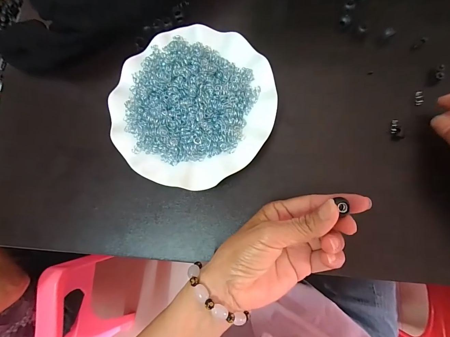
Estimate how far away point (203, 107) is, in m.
0.277
